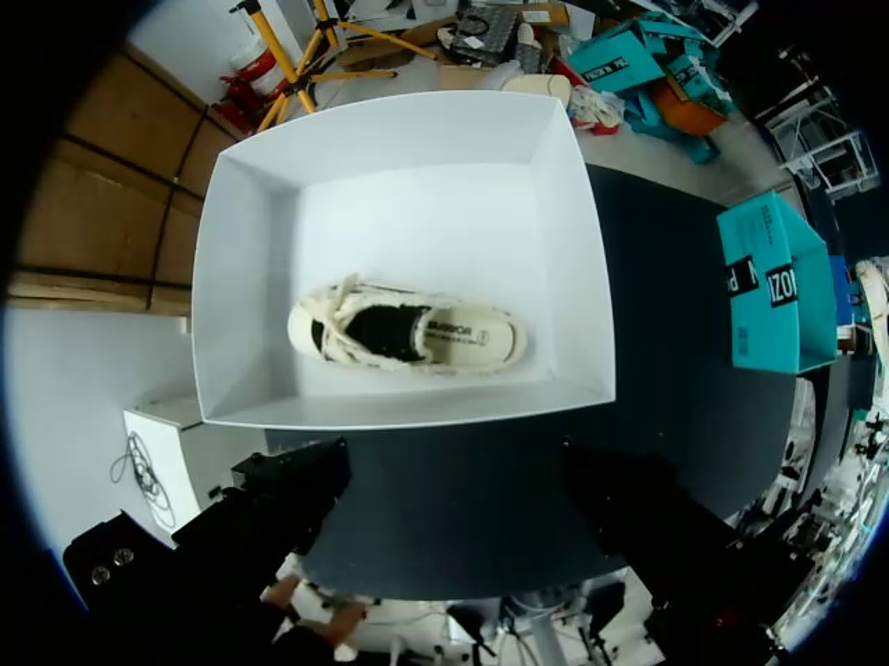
Does the shoe seen at (353, 322) span more than 2 in in width? Answer yes or no.
Yes.
For reaching the shoe seen at (353, 322), does the white shoebox seen at (454, 193) go up or down in the picture?
Down.
